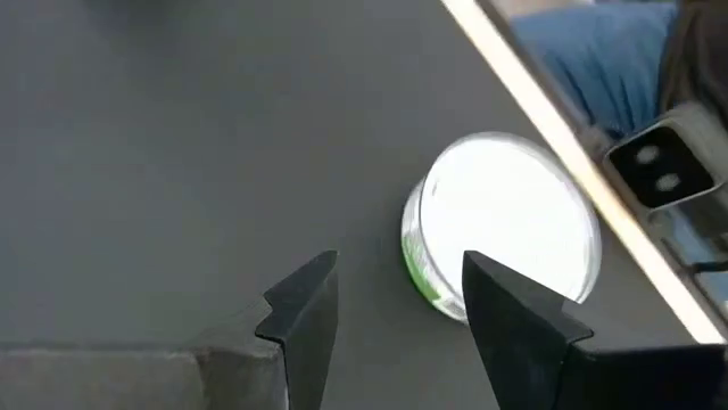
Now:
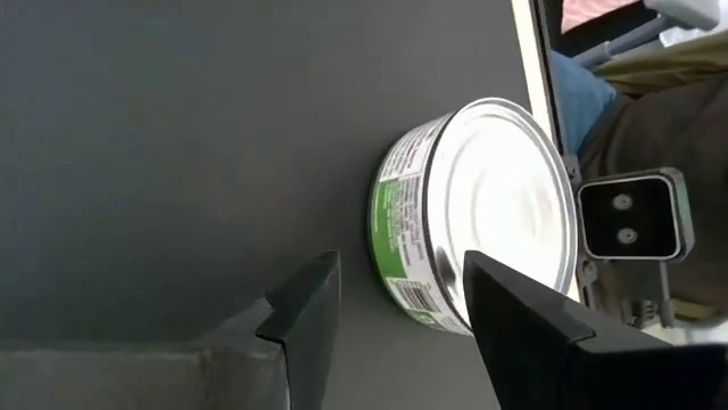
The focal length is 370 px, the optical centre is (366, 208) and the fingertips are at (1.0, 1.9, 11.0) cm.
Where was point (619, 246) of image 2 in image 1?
[667, 193]
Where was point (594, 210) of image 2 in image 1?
[627, 168]
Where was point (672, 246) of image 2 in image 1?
[711, 179]
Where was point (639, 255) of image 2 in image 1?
[690, 195]
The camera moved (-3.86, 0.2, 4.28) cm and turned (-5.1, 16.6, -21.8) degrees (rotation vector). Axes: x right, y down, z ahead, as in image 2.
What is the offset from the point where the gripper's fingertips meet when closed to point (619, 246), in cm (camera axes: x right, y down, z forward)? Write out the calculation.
Match in image 1: (667, 193)
Lens distortion: small
With the camera's turn undone = (667, 193) rotated by (5.1, -16.6, 21.8) degrees = (513, 242)
Parallax in x = 513 − 619 = -106 px
Pixels from centre = 513 − 366 = 147 px
Depth = (focal length × move right − pixels from centre × move ahead) / parallax = (370 × (-3.86) − 147 × 4.28) / (-106) = (-1428.2 − 629.16) / (-106) = -2057.36 / (-106) = 19.4 cm
Right of the camera = (x − centre x) × depth / focal length = (619 − 366) × 19.4 / 370 = 13.3 cm
Down from the camera = (y − centre y) × depth / focal length = (246 − 208) × 19.4 / 370 = 2.0 cm
From the fingertips = (right, down, depth) − fingertips = (13.3, 2.0, 19.4) − (1.0, 1.9, 11.0) = (12.3, 0.1, 8.4) cm
Would closing now pinch that exact spot? no
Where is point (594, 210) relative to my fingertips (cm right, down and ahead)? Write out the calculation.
Match in image 1: (627, 168)
Lens distortion: small
With the camera's turn undone = (627, 168) rotated by (5.1, -16.6, 21.8) degrees = (495, 211)
Parallax in x = 495 − 594 = -99 px
Pixels from centre = 495 − 366 = 129 px
Depth = (focal length × move right − pixels from centre × move ahead) / parallax = (370 × (-3.86) − 129 × 4.28) / (-99) = (-1428.2 − 552.12) / (-99) = -1980.32 / (-99) = 20.0 cm
Right of the camera = (x − centre x) × depth / focal length = (594 − 366) × 20.0 / 370 = 12.3 cm
Down from the camera = (y − centre y) × depth / focal length = (210 − 208) × 20.0 / 370 = 0.1 cm
From the fingertips = (right, down, depth) − fingertips = (12.3, 0.1, 20.0) − (1.0, 1.9, 11.0) = (11.3, -1.8, 9.0) cm
Would closing now pinch that exact spot? no
